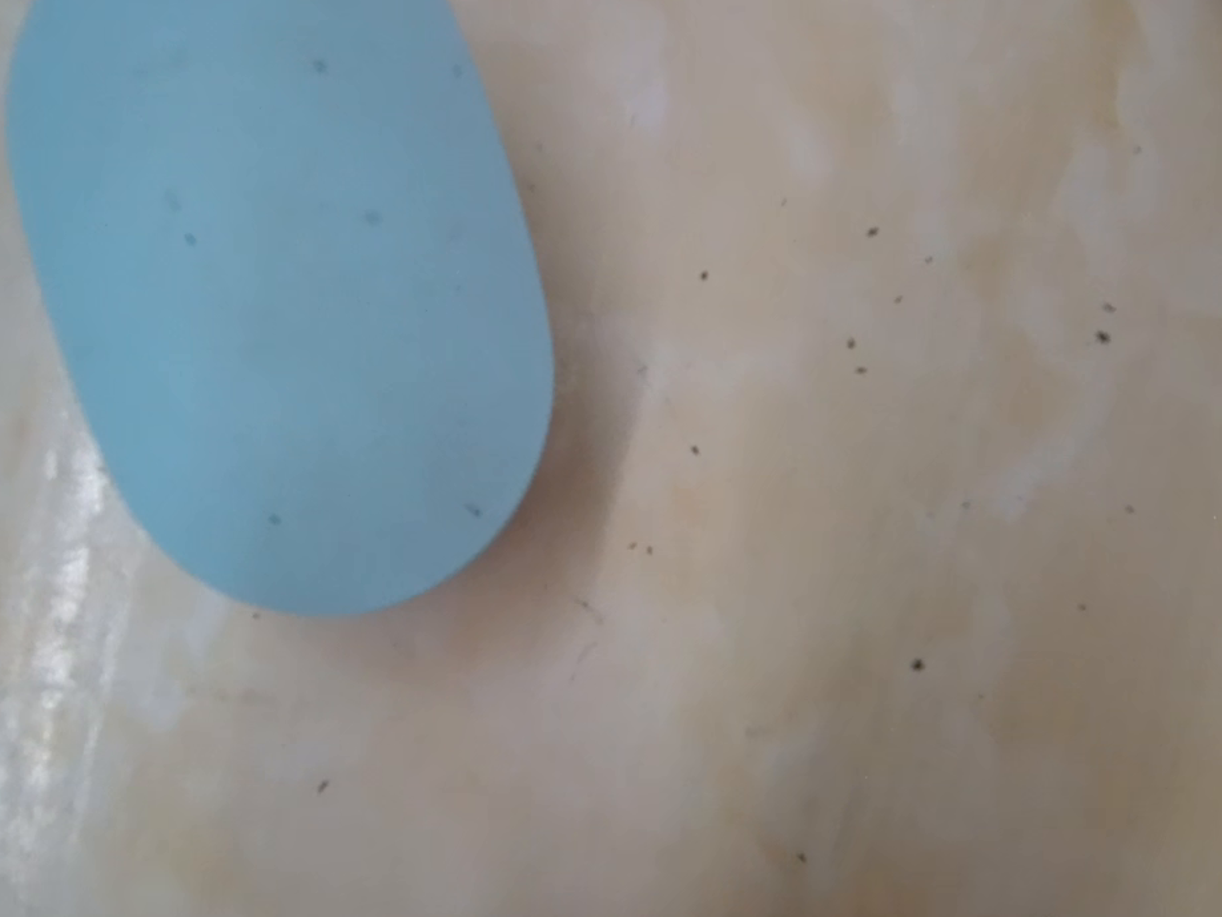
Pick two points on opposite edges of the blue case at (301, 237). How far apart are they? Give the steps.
Actual span ≈ 3.9 cm
Endpoints: (51, 321), (510, 168)
Apparent span = √((510 − 51)² + (321 − 168)²) = 484 px
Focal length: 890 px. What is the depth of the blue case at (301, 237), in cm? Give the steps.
Depth = focal length × actual span ÷ apparent span = 890 × 3.9 ÷ 484 = 7.2 cm
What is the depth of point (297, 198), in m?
0.07
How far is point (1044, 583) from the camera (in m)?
0.11
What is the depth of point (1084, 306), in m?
0.10
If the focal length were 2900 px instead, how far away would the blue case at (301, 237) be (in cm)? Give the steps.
Depth = focal length × actual span ÷ apparent span = 2900 × 3.9 ÷ 484 = 23.4 cm
